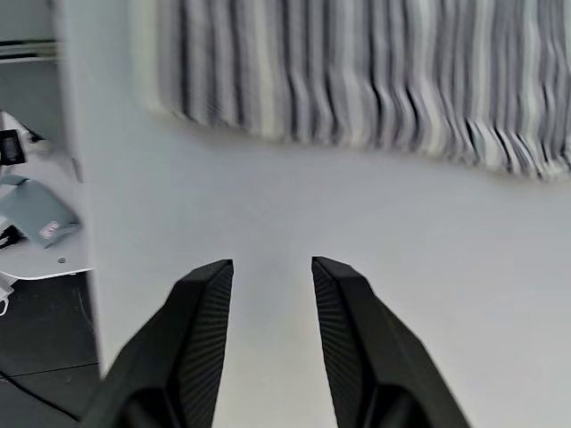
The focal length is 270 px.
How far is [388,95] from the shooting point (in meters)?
0.149

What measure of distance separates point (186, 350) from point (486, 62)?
21.3 centimetres

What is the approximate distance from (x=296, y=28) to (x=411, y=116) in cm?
7.8

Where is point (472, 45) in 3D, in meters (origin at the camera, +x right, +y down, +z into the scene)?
(0.108, -0.108, 0.154)

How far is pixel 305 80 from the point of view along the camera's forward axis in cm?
13.8

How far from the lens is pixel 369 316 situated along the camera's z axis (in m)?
0.064

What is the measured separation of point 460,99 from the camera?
0.529 ft

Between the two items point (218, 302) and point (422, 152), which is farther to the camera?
point (422, 152)

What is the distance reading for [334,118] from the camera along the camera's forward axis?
0.145 metres

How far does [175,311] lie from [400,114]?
15.3 centimetres

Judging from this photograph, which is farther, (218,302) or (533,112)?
(533,112)

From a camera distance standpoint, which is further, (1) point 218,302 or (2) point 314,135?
(2) point 314,135

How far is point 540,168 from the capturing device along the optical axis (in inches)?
6.83

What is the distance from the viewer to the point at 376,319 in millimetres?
64

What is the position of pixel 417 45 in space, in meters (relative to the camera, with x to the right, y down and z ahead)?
(0.073, -0.102, 0.147)

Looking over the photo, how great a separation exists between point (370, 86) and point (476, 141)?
7.8 centimetres

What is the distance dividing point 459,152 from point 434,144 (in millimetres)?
20

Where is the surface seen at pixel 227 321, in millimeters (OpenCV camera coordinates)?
(-18, 28, 86)

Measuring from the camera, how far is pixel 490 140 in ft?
0.551

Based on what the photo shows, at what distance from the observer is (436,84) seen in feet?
0.512

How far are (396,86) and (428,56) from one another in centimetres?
2.6
